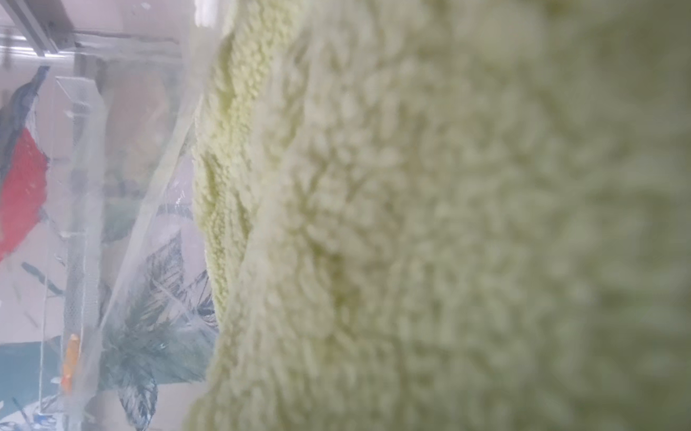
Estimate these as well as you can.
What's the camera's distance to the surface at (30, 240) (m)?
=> 0.50 m, roughly.
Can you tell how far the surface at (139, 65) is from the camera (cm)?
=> 62 cm from the camera.
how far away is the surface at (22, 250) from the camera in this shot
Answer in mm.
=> It's about 498 mm away.
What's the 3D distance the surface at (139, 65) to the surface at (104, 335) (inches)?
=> Just about 18 in.
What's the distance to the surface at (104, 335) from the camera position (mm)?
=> Close to 520 mm.
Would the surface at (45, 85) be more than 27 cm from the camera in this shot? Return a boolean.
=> true
